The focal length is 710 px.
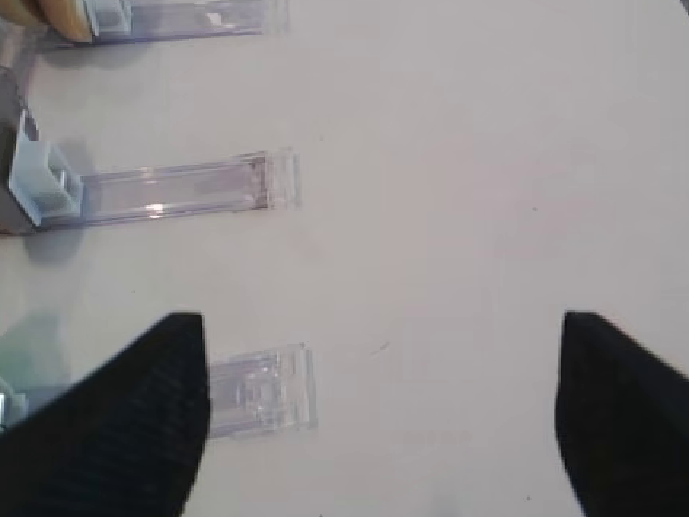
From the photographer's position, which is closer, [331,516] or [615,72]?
[331,516]

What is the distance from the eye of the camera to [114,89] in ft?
1.489

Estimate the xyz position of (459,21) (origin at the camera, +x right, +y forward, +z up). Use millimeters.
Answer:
(79, 477, 163)

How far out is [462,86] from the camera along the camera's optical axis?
0.442 meters

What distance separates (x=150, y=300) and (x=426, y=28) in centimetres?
25.7

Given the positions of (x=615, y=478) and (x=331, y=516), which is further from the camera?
(x=331, y=516)

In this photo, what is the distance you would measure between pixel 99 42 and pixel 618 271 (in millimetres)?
359

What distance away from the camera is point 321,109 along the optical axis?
436 mm

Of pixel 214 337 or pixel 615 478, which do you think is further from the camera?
pixel 214 337

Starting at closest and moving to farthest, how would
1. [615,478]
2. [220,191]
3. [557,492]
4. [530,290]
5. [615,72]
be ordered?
1. [615,478]
2. [557,492]
3. [530,290]
4. [220,191]
5. [615,72]

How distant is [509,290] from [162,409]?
0.281m

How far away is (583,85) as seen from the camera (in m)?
0.438

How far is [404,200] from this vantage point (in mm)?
395

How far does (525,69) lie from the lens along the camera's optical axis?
0.448 m

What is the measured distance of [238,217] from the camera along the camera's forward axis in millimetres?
394

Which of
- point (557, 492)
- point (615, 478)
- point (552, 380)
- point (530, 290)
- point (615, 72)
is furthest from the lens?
point (615, 72)

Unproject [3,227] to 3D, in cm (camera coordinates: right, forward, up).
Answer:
(-16.3, 35.4, 1.5)

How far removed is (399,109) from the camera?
43.3 cm

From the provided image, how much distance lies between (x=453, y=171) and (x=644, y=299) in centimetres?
12.4

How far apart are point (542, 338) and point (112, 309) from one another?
0.213 metres

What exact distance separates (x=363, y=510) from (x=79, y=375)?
5.81 inches

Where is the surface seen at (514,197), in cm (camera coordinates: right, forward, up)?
(9.6, 39.3, 3.4)

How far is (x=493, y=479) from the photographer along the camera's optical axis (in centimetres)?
31.1
